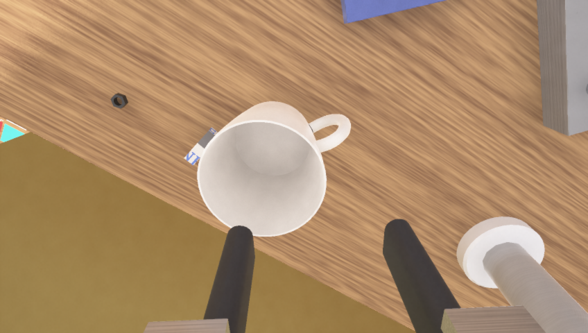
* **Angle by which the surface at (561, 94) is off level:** 90°
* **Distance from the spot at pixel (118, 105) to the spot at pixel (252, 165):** 0.148 m
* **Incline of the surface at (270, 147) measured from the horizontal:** 0°
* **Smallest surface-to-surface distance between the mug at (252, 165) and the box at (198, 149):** 0.011 m
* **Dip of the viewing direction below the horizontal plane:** 67°
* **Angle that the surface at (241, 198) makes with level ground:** 85°
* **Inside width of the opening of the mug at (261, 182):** 0.096 m
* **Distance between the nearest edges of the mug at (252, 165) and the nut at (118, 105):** 0.111 m
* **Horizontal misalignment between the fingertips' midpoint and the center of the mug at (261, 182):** 0.046 m
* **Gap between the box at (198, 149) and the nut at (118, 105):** 0.080 m
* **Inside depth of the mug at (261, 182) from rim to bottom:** 0.099 m
